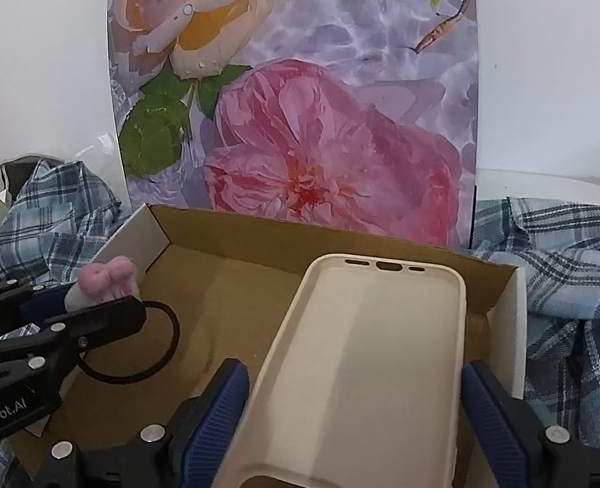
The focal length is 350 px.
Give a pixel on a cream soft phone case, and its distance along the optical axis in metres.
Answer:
[353,420], 0.104 metres

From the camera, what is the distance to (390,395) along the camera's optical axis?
10.9cm

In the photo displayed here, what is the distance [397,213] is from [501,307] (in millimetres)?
86

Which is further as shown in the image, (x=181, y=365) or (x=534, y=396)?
(x=181, y=365)

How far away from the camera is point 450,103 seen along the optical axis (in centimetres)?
15.8

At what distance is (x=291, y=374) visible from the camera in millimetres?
121

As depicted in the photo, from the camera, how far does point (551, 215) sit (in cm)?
16.7

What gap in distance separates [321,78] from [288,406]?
169mm

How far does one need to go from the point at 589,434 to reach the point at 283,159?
8.82 inches

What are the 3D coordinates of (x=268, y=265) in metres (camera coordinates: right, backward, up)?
(-0.019, -0.208, -0.013)

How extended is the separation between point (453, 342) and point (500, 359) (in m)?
0.02

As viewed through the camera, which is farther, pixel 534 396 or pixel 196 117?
pixel 196 117

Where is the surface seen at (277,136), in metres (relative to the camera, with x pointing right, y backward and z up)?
(-0.015, -0.212, 0.068)

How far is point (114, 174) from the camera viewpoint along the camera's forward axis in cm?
38.9

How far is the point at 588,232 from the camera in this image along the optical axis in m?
0.15

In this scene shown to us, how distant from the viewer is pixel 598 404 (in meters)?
0.09

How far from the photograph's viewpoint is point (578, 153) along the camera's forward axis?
22.2cm

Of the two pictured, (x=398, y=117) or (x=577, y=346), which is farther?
(x=398, y=117)
